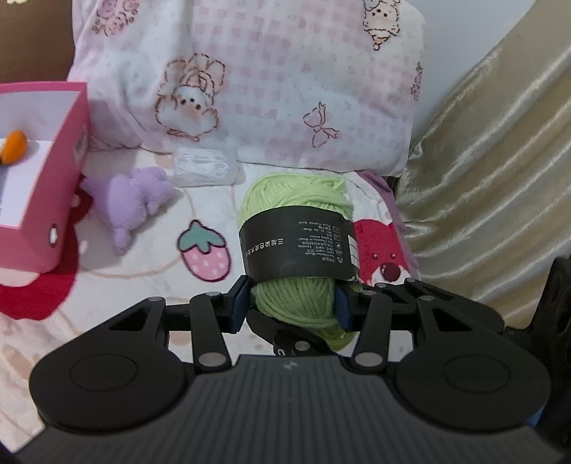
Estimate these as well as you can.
the green yarn ball at <296, 221>/the pillow at <286, 89> closer to camera = the green yarn ball
depth of the purple plush toy at <132, 203> = 0.28 meters
pixel <294, 208> depth estimate = 0.13 meters
